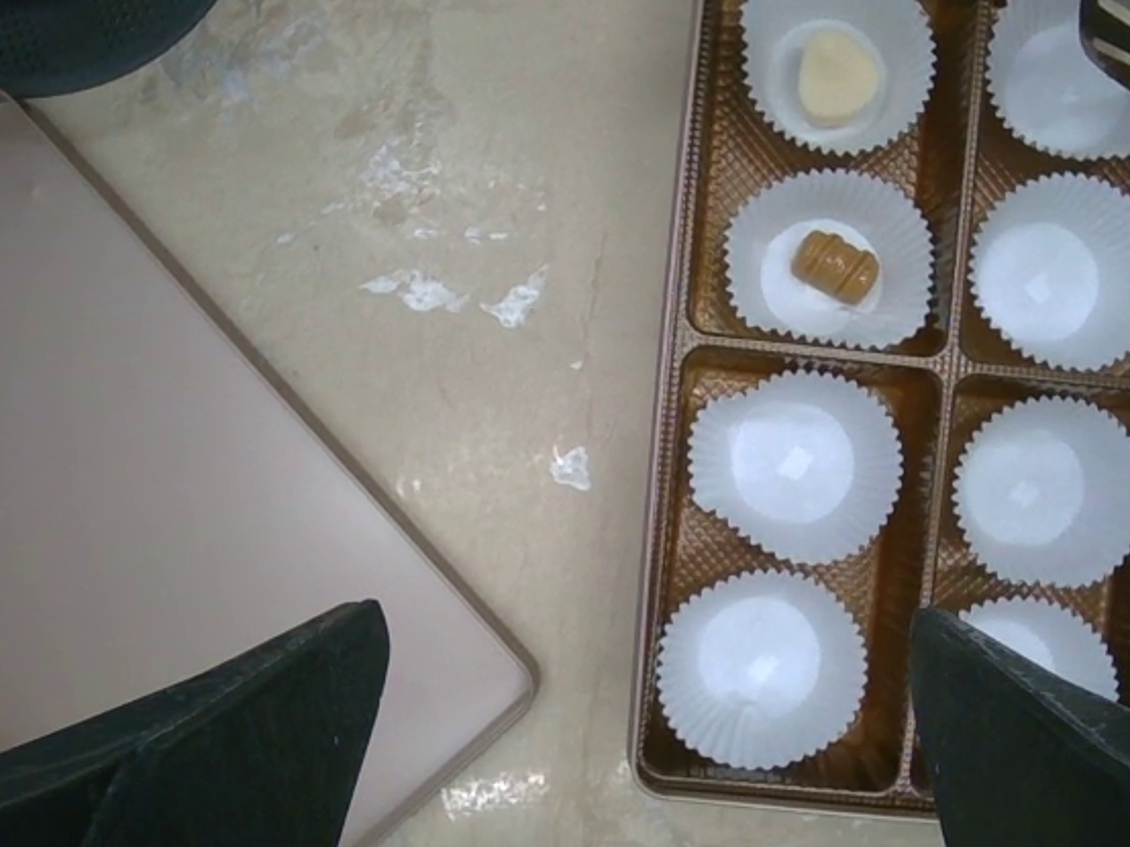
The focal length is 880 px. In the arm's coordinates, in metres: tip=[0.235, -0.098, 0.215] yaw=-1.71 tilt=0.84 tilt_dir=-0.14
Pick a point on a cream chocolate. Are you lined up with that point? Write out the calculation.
Cream chocolate: pixel (839, 74)
Spot straight below the gripper: (665, 548)
Gap right in the image ≈ 0.064 m
Gap up in the image ≈ 0.179 m
Image right, in the arm's axes = (cos(yaw), sin(yaw)) = (cos(-1.71), sin(-1.71)) = (-0.139, -0.990)
Image up, in the arm's axes = (-sin(yaw), cos(yaw)) = (0.990, -0.139)
Move = gap right * image right + gap up * image up = 0.064 * (-0.139, -0.990) + 0.179 * (0.990, -0.139) = (0.168, -0.088) m
Target = tip + move = (0.235, -0.098) + (0.168, -0.088) = (0.403, -0.186) m
Length of the move = sqrt(0.168^2 + (-0.088)^2) = 0.190 m
Lined up (within 0.02 m)? 0.190 >= 0.02, so no
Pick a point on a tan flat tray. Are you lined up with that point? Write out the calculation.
Tan flat tray: pixel (58, 456)
Spot straight below the gripper: (665, 548)
Gap right in the image ≈ -0.248 m
Gap up in the image ≈ 0.032 m
Image right, in the arm's axes = (cos(yaw), sin(yaw)) = (cos(-1.71), sin(-1.71)) = (-0.139, -0.990)
Image up, in the arm's axes = (-sin(yaw), cos(yaw)) = (0.990, -0.139)
Move = gap right * image right + gap up * image up = -0.248 * (-0.139, -0.990) + 0.032 * (0.990, -0.139) = (0.066, 0.241) m
Target = tip + move = (0.235, -0.098) + (0.066, 0.241) = (0.301, 0.143) m
Length of the move = sqrt(0.066^2 + 0.241^2) = 0.250 m
Lined up (within 0.02 m)? 0.250 >= 0.02, so no
